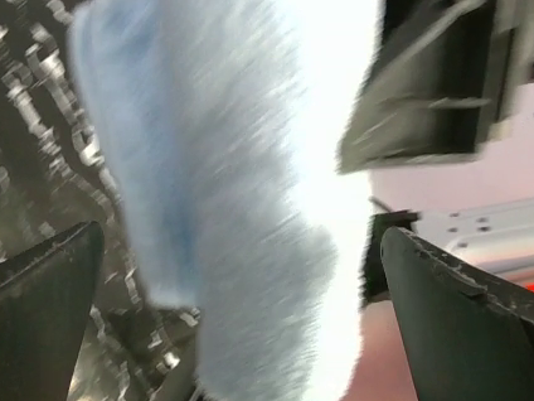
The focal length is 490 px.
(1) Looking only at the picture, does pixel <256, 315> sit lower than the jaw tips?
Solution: yes
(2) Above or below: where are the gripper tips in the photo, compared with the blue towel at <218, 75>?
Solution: below
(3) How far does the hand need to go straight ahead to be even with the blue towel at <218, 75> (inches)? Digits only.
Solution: 1.0
